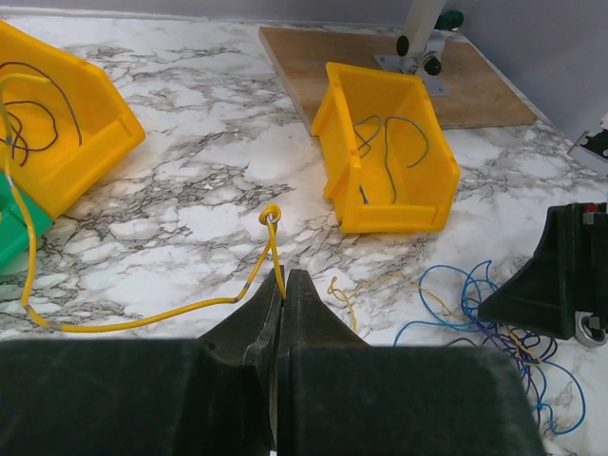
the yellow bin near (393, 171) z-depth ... 0.456 meters.
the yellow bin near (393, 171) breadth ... 0.136 meters.
